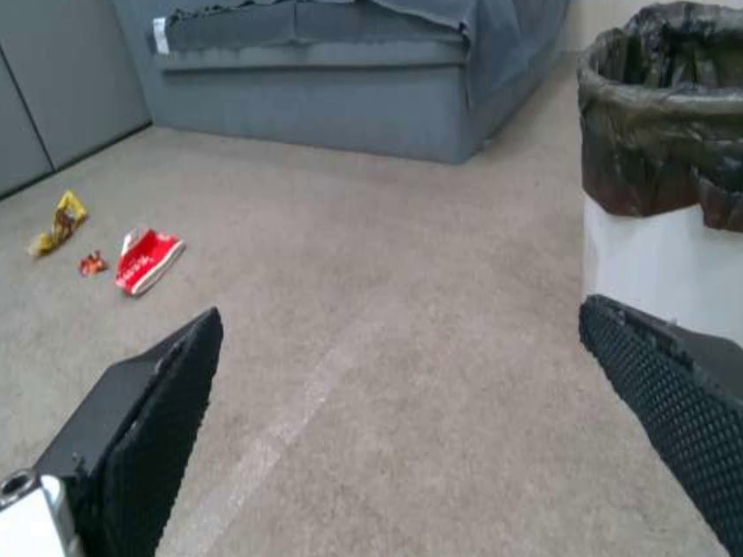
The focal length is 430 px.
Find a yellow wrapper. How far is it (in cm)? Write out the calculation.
Position in the image: (59, 225)
Endpoints: (41, 256), (79, 199)
Apparent size = sqrt((79 - 41)^2 + (256 - 199)^2) = 69 px
Physical size: about 17.5 cm
Depth = focal length * physical size / apparent size = 430 * 17.5 / 69 = 109.1 cm
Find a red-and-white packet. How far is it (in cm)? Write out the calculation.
Position in the image: (147, 260)
Endpoints: (116, 286), (163, 232)
Apparent size = sqrt((163 - 116)^2 + (286 - 232)^2) = 72 px
Physical size: about 14.7 cm
Depth = focal length * physical size / apparent size = 430 * 14.7 / 72 = 87.8 cm
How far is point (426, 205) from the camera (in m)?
0.861
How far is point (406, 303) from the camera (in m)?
0.620
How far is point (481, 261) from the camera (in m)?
0.688
